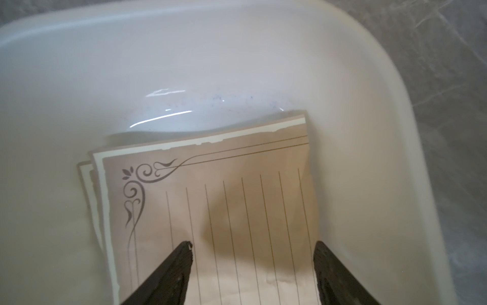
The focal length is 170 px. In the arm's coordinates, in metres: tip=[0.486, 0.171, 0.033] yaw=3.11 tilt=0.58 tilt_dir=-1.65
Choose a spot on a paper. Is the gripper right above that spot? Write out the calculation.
Paper: at (222, 191)
Spot straight below the gripper: (248, 235)
Offset right in the image ≈ -0.019 m
Offset up in the image ≈ 0.029 m
Image right, in the arm's axes = (cos(yaw), sin(yaw)) = (cos(3.11), sin(3.11)) = (-1.000, 0.032)
Image up, in the arm's axes = (-sin(yaw), cos(yaw)) = (-0.032, -1.000)
Move = offset right · image right + offset up · image up = -0.019 · (-1.000, 0.032) + 0.029 · (-0.032, -1.000) = (0.018, -0.030) m
New position = tip + move = (0.486, 0.171) + (0.018, -0.030) = (0.504, 0.141) m
Length of the move = √(0.018² + (-0.030)²) = 0.035 m
Lined up (within 0.02 m)? 0.035 ≥ 0.02, so no
